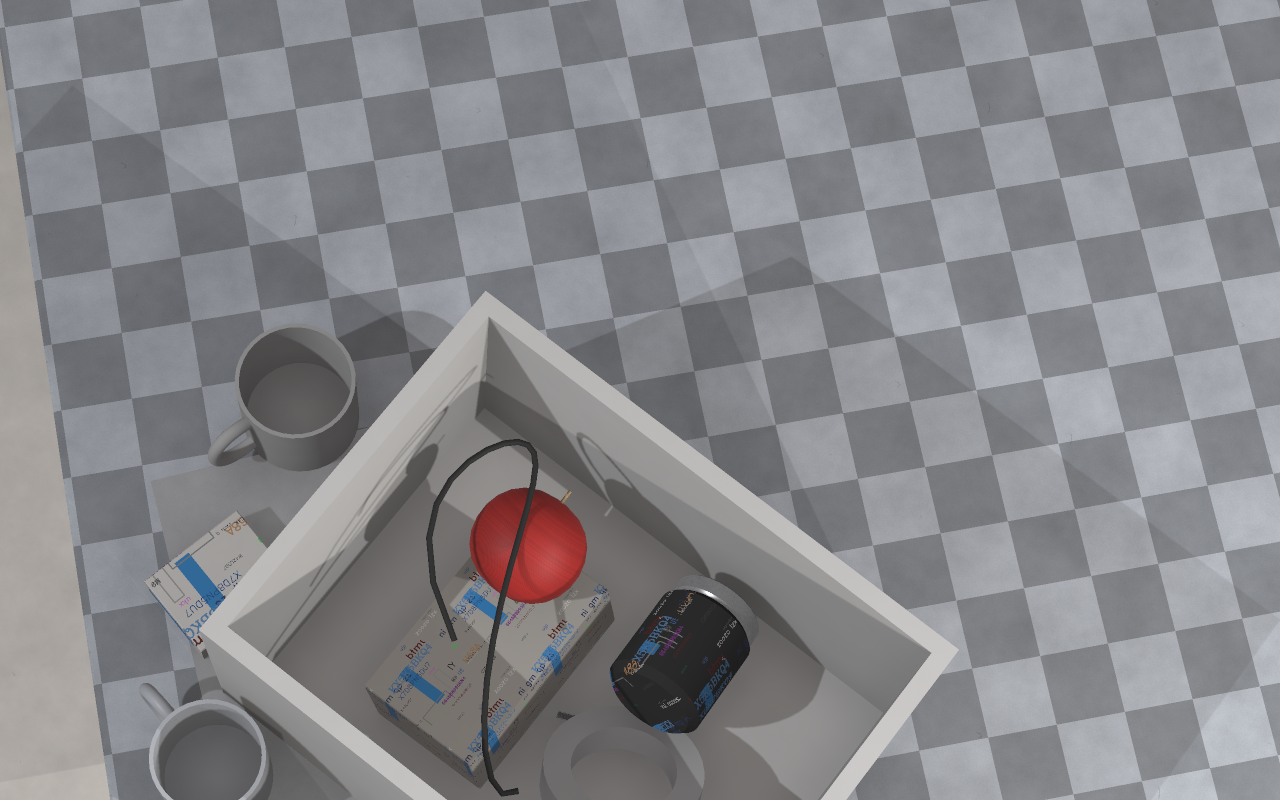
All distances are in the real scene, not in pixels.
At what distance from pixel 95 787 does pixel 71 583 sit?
0.220 meters

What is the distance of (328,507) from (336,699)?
0.232 metres

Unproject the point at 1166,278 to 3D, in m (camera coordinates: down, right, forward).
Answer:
(-0.094, 0.408, 2.211)

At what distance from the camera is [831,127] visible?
7.313 feet

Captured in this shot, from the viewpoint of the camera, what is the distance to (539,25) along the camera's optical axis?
2238 millimetres

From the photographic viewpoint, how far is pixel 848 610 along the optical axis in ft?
6.350

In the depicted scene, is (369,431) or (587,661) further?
(587,661)

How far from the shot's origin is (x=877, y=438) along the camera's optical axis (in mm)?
2158

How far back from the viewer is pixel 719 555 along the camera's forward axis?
2040 mm

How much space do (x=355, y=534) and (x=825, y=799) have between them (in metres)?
0.403

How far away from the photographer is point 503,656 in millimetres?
2010

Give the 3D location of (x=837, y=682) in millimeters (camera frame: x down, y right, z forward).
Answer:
(208, 145, 2098)

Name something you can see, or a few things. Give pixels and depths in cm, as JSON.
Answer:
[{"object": "mug", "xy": [207, 751], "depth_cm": 205.2}]

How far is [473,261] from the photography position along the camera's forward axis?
7.144 feet

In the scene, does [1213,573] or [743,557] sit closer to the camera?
[743,557]

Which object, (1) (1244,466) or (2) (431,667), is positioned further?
(1) (1244,466)

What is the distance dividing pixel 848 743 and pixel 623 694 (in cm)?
17.8

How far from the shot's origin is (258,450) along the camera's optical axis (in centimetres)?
211.0
